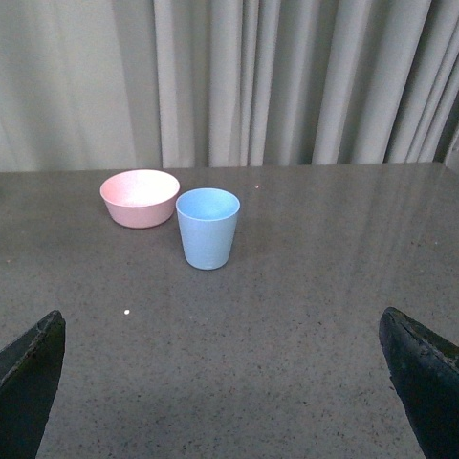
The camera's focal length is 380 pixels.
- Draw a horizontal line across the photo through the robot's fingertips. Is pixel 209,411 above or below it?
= below
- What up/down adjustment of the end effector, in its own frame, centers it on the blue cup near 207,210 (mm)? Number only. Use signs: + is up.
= -154
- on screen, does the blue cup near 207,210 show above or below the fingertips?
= above
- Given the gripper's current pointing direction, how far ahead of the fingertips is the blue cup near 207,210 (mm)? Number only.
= 372
